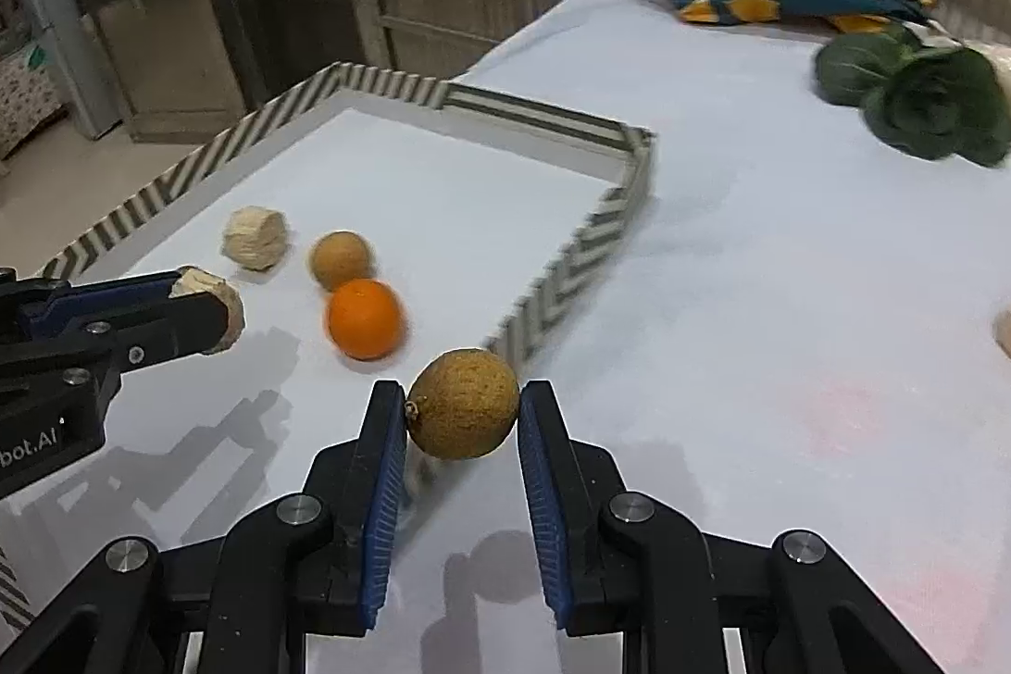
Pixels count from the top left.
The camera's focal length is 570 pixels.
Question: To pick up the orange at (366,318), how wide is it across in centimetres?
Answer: 3.1 cm

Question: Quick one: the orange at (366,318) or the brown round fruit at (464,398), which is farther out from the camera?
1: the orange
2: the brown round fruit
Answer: 1

